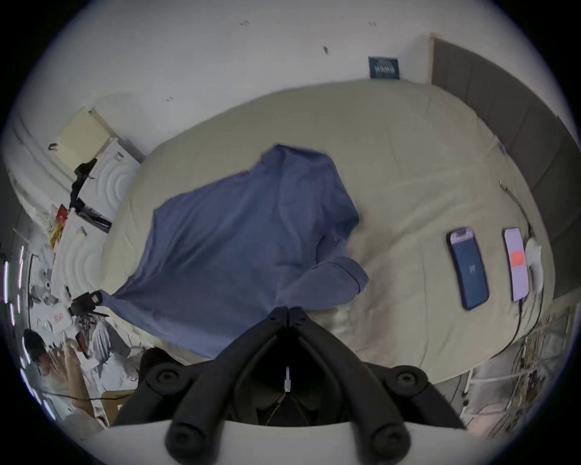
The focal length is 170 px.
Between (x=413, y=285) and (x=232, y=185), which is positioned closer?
(x=413, y=285)

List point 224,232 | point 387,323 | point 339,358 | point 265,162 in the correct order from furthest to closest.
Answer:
point 265,162 → point 224,232 → point 387,323 → point 339,358

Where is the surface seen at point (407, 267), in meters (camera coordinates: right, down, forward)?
(0.195, 0.058, 0.243)

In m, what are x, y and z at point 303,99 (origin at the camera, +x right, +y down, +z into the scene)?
(0.055, -0.571, 0.589)

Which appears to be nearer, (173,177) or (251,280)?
(251,280)

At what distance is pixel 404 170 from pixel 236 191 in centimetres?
39.5

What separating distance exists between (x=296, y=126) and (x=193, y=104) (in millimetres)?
850

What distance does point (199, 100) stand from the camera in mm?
762

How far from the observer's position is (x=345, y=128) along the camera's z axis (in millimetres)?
417

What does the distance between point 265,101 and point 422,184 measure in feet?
2.61

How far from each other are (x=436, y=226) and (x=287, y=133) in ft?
1.55

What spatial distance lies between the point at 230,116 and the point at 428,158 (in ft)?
2.87

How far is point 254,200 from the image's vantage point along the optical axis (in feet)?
1.21

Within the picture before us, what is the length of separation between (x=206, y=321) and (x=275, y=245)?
0.21 metres

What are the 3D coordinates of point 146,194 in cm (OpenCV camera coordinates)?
(-70.5, -18.9, 63.2)

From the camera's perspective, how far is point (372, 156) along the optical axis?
1.144 ft

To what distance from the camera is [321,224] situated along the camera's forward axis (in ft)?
0.97

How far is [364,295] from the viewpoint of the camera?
0.25 metres

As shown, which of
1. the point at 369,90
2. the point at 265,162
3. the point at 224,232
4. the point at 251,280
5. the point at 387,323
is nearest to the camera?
the point at 387,323

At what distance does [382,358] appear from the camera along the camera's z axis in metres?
0.20

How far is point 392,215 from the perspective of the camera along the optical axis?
28.4 cm

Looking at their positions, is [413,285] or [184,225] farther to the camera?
[184,225]

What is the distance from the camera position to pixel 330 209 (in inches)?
12.40
